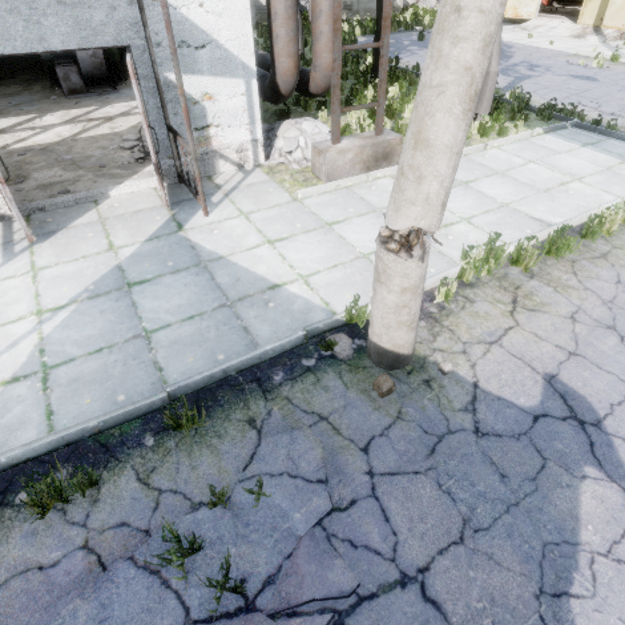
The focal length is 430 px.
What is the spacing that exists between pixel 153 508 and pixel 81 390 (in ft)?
5.10

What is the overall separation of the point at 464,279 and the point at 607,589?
11.3 ft

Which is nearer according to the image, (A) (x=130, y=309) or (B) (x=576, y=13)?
(A) (x=130, y=309)

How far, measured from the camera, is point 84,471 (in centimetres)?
378

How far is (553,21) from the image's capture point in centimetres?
2232

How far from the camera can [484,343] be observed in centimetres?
468

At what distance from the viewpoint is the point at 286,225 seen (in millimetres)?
6680

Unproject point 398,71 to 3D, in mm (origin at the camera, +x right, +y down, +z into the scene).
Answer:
(2901, -8155, 13543)

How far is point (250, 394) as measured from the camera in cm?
429

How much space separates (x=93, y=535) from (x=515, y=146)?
9937 mm

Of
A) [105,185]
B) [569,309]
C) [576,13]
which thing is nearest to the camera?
[569,309]

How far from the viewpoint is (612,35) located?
19.6 meters

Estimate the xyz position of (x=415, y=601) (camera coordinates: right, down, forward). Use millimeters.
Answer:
(700, 1918, 2990)

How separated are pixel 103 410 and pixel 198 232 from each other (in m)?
3.21

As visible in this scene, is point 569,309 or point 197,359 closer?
point 197,359

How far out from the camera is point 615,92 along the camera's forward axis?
12397mm

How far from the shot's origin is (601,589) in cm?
298

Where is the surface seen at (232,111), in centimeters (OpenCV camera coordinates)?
(-147, -372, 762)

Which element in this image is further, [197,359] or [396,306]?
[197,359]

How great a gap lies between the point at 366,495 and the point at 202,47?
23.1 ft

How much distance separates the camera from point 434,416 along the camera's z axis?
13.2 feet

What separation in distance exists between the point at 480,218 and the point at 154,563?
6.16m

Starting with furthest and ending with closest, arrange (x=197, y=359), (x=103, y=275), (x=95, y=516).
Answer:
(x=103, y=275)
(x=197, y=359)
(x=95, y=516)
